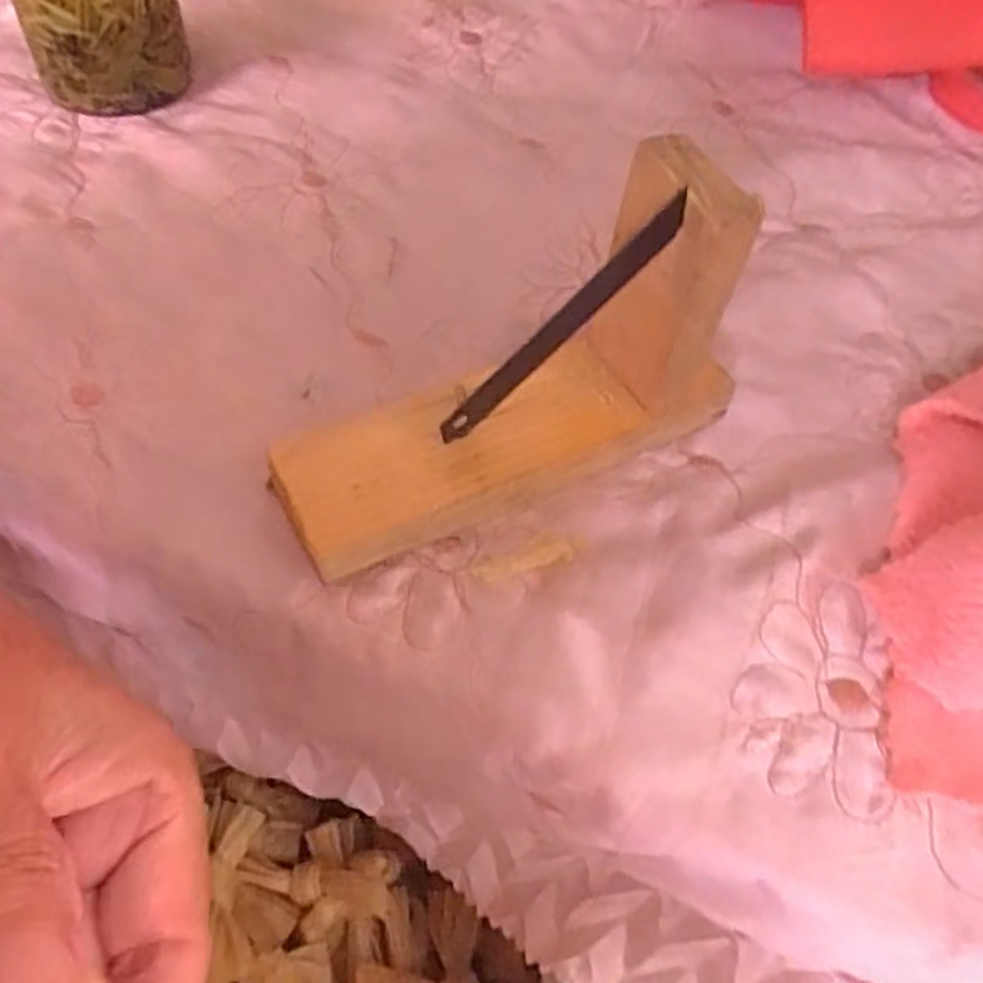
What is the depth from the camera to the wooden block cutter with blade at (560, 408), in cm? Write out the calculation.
Edges: (321, 577), (762, 206)
Physical span across the view ~ 17.4 cm
Span in the image = sqrt((762 - 321)**2 + (577 - 206)**2) = 576 px
Focal length ~ 880 px
Depth = focal length * physical span / span in the image = 880 * 17.4 / 576 = 26.6 cm
